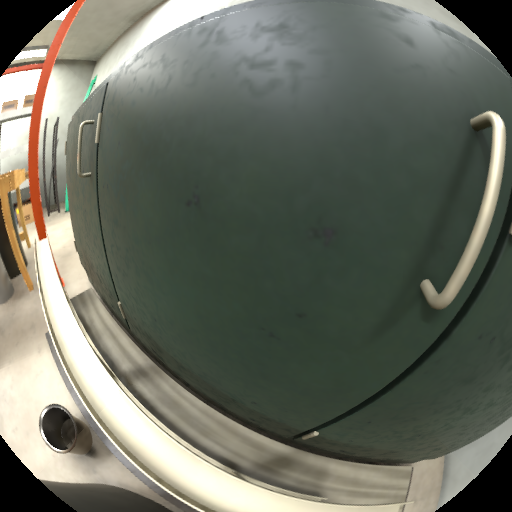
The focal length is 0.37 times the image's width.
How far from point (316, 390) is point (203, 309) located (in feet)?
0.746

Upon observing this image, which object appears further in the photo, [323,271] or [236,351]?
[236,351]

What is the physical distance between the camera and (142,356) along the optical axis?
577 mm

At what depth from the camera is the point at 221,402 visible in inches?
17.97

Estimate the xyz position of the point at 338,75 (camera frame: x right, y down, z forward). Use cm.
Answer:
(6.9, -15.1, 9.4)

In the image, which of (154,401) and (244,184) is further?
(154,401)

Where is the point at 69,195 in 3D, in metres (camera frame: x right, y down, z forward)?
(-1.003, -0.325, 0.615)

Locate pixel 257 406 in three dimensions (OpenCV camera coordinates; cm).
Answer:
(0.4, 36.5, 35.4)

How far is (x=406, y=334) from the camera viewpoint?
145 millimetres

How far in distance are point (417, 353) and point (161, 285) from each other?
415 millimetres

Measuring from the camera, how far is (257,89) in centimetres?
12.9

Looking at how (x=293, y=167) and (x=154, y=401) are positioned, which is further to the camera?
(x=154, y=401)

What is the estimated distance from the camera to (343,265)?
0.518 ft

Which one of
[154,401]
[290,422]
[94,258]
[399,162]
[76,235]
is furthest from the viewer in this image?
[76,235]

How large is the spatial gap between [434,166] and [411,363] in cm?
21.9

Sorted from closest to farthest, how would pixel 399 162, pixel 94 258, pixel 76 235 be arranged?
pixel 399 162 → pixel 94 258 → pixel 76 235

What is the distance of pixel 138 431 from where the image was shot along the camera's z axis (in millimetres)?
163

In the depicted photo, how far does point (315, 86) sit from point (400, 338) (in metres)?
0.261

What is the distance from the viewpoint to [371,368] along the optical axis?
0.585 feet

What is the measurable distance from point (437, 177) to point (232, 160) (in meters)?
0.189

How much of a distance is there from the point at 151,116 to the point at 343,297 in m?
0.347

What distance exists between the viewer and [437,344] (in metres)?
0.132

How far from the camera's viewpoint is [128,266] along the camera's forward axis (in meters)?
0.379
